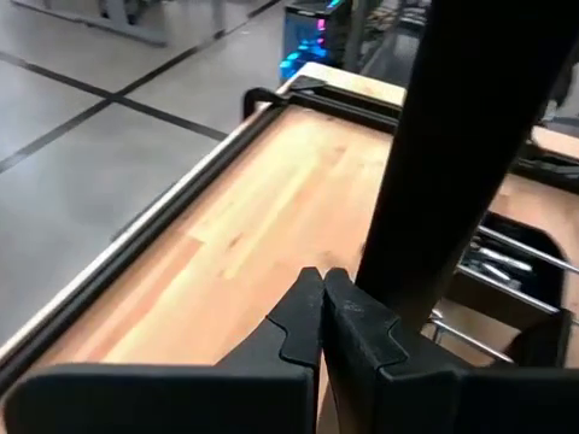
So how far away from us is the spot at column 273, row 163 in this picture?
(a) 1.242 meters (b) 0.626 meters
b
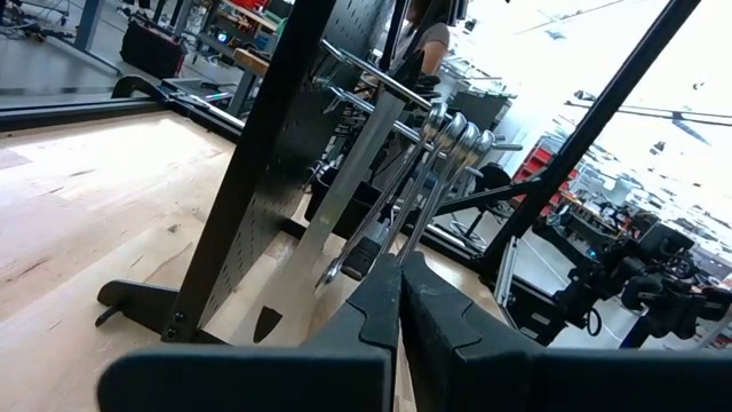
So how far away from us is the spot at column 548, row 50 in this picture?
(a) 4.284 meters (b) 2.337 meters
a
